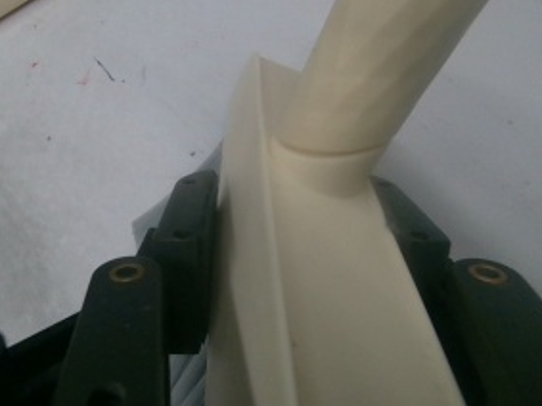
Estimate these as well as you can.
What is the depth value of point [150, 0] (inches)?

It's about 9.1 in away.

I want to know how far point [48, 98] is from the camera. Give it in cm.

About 22.0 cm.

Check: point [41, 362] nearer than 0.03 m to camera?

no

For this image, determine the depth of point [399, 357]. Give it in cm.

Point [399, 357] sits about 6.5 cm away.

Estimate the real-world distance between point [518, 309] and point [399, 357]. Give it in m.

Estimated: 0.019 m.

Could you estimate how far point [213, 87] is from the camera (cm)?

Looks like 19.6 cm.

